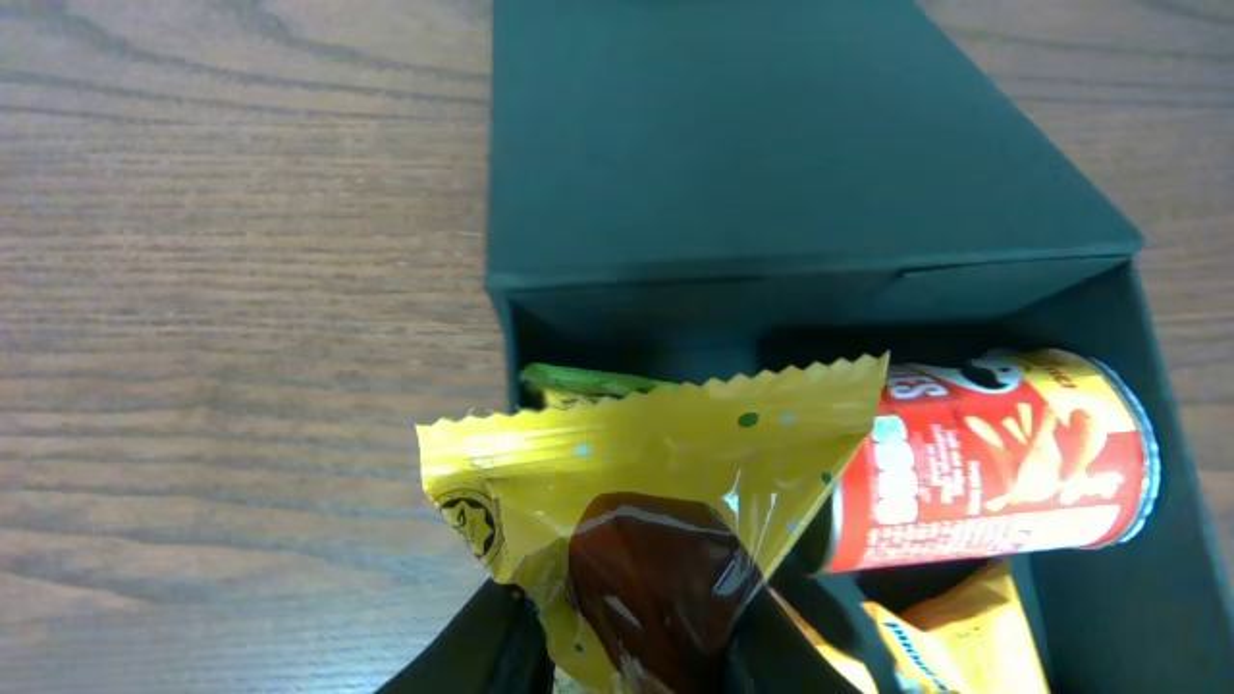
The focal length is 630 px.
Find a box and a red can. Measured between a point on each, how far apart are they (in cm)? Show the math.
Box: at (785, 199), depth ~ 19.7 cm
Red can: at (1005, 465), depth ~ 17.8 cm
Offset in the image plane ~ 10.0 cm
Depth offset = 19.7 - 17.8 = 1.9 cm
Total distance = sqrt(offset in the image plane**2 + depth offset**2) = sqrt(10.0**2 + 1.9**2) = 10.2 cm
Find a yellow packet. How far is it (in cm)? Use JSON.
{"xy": [627, 504], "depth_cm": 7.5}
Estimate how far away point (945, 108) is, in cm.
23.6
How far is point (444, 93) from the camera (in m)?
0.277
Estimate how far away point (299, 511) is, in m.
0.232
